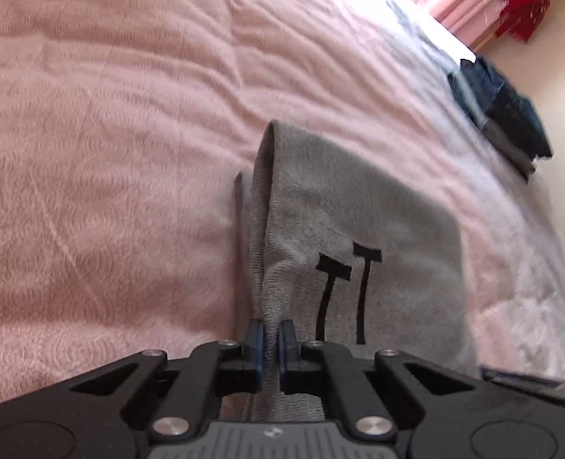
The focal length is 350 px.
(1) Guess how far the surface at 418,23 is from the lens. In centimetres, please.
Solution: 94.4 centimetres
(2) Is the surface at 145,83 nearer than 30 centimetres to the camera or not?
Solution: yes
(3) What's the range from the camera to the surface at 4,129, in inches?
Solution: 6.1 inches
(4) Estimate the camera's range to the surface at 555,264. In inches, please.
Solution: 25.4 inches
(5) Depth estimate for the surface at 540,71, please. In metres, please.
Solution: 1.546 metres
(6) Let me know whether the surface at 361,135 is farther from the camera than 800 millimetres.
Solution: no
